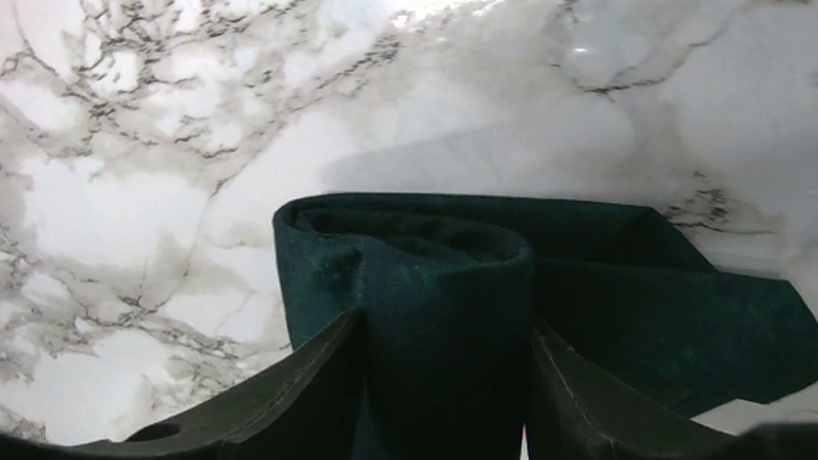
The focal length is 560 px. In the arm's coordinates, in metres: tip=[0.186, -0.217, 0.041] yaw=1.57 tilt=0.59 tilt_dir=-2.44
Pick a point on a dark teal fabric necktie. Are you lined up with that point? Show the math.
Dark teal fabric necktie: at (450, 275)
Going straight down, the gripper lands at: (438, 328)
Error right in the picture: about 0.012 m
Error up in the picture: about 0.027 m
Picture right, in the arm's axes = (cos(yaw), sin(yaw)) = (cos(1.57), sin(1.57)) = (0.001, 1.000)
Picture up, in the arm's axes = (-sin(yaw), cos(yaw)) = (-1.000, 0.001)
Move = error right * picture right + error up * picture up = 0.012 * (0.001, 1.000) + 0.027 * (-1.000, 0.001) = (-0.027, 0.012) m
Goal = tip + move = (0.186, -0.217) + (-0.027, 0.012) = (0.159, -0.205) m
Length of the move = sqrt((-0.027)^2 + 0.012^2) = 0.030 m
Lined up (within 0.02 m)? 0.030 >= 0.02, so no
